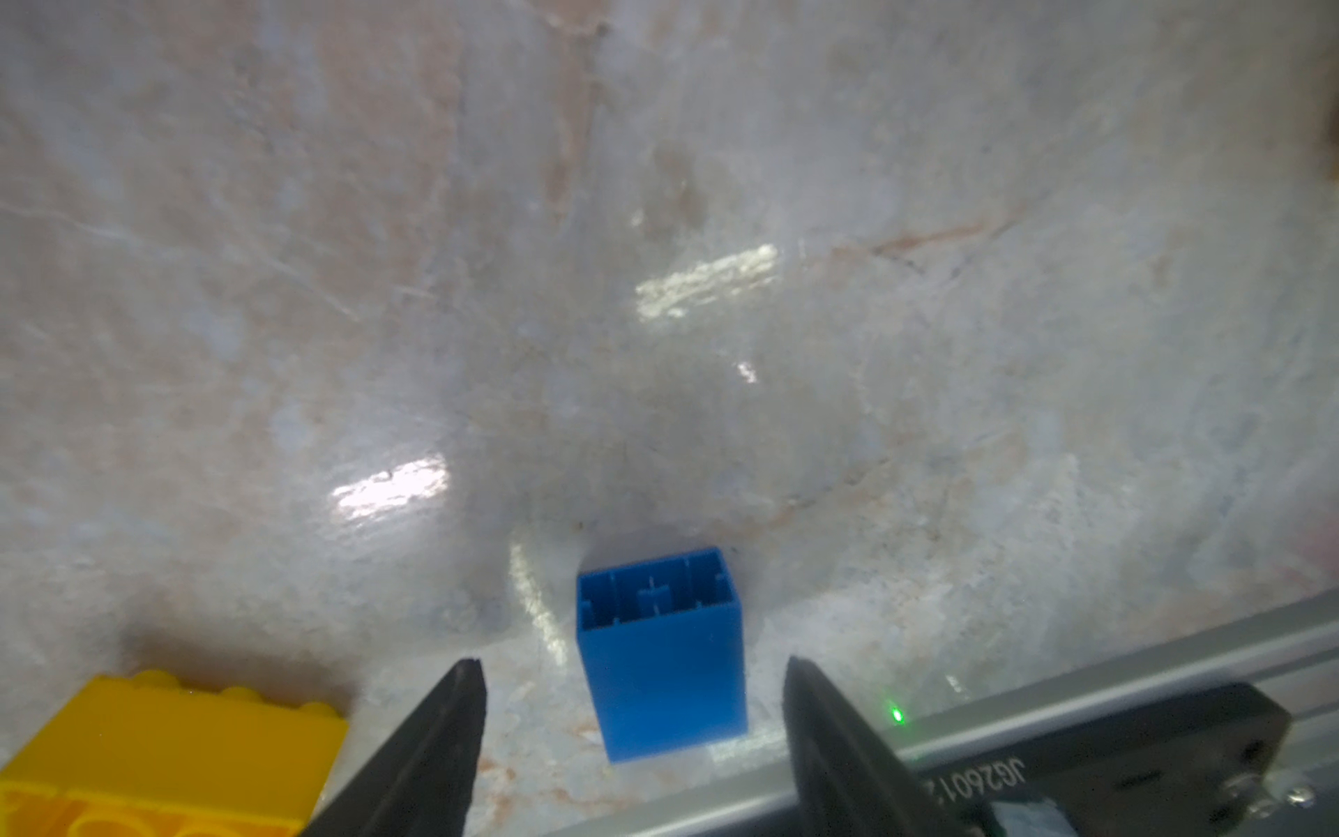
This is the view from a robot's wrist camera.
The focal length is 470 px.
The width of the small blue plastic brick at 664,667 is 3 centimetres.
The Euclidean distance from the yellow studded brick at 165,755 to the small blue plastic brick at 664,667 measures 9 centimetres.
